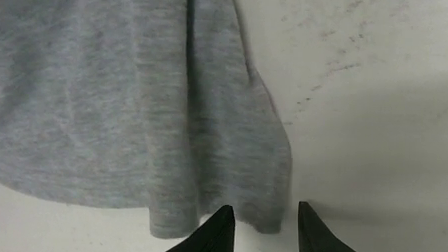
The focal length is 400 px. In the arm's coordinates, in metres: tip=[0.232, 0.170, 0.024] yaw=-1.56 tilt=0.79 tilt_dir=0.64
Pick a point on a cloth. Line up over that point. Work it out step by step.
Cloth: pixel (109, 93)
Where the gripper would land: (276, 205)
Error right in the picture ≈ -0.091 m
Error up in the picture ≈ 0.042 m
Picture right, in the arm's axes = (cos(yaw), sin(yaw)) = (cos(-1.56), sin(-1.56)) = (0.011, -1.000)
Picture up, in the arm's axes = (-sin(yaw), cos(yaw)) = (1.000, 0.011)
Move = error right · picture right + error up · picture up = -0.091 · (0.011, -1.000) + 0.042 · (1.000, 0.011) = (0.041, 0.091) m
New position = tip + move = (0.232, 0.170) + (0.041, 0.091) = (0.273, 0.261) m
Distance to move = √(0.041² + 0.091²) = 0.100 m
Already lined up (within 0.02 m)? 0.100 ≥ 0.02, so no
